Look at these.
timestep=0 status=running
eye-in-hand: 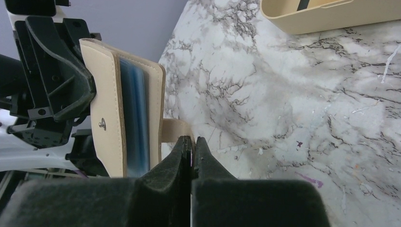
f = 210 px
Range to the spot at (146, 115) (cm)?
approx. 13.8 cm
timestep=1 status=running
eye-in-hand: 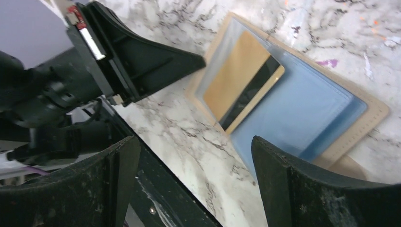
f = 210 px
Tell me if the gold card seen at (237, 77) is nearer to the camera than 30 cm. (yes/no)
yes
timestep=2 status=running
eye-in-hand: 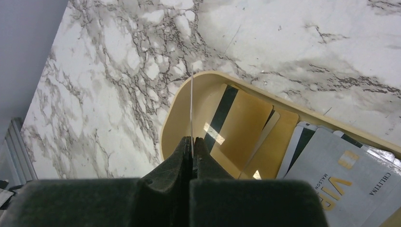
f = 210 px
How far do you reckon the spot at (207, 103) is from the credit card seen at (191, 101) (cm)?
approx. 1.9 cm
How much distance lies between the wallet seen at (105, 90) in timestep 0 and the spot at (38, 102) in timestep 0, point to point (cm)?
approx. 11.4 cm
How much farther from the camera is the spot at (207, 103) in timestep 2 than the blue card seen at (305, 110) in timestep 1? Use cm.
5.5 cm
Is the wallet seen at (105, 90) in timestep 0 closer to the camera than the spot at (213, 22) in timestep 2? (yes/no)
yes
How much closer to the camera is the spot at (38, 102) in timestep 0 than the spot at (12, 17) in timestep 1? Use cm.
25.6 cm
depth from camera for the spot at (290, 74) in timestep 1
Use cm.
approx. 16.1 cm
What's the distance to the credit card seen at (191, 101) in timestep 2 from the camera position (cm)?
approx. 19.5 cm
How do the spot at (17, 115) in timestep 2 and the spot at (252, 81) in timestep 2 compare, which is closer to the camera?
the spot at (252, 81) in timestep 2
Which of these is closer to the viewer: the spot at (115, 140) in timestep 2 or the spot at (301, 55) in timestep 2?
the spot at (301, 55) in timestep 2
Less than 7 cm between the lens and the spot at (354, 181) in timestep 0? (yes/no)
no
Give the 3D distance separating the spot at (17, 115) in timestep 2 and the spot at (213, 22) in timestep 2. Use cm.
approx. 58.4 cm
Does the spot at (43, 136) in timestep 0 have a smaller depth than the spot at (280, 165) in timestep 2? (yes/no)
no
